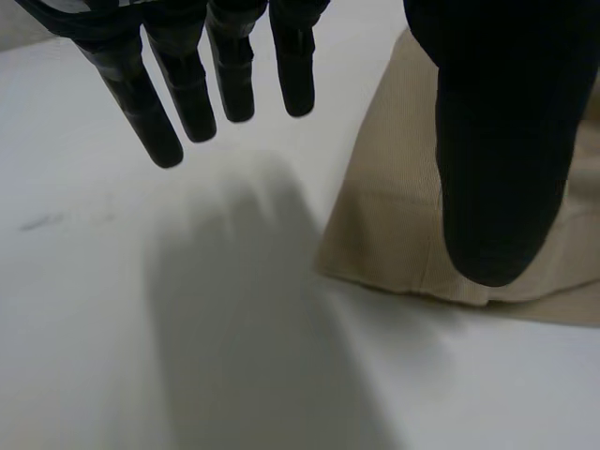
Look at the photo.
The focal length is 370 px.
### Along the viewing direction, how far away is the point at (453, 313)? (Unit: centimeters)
Roughly 15.0 centimeters.

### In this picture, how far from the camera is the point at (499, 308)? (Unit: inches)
Roughly 5.8 inches.

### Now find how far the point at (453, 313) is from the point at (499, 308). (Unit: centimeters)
Roughly 1.8 centimeters.

